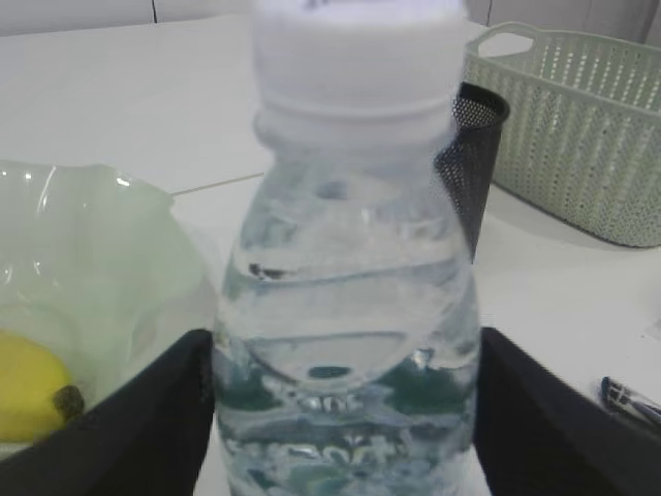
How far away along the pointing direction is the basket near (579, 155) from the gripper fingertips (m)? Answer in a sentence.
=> For the fingertips to be even with the basket near (579, 155), the arm must advance 0.250 m.
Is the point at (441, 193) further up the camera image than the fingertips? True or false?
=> True.
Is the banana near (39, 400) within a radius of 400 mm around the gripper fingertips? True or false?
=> true
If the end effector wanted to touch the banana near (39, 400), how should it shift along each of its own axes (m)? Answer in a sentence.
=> The fingertips will meet the banana near (39, 400) after a gripper-frame move of 0.117 m left, 0.061 m down and 0.062 m forward.
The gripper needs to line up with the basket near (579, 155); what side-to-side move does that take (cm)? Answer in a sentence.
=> I need to move sideways to line up with the basket near (579, 155), and the move is 16.9 cm right.
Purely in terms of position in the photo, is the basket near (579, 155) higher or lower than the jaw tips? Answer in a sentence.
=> In the photo, the basket near (579, 155) appears higher than the jaw tips.
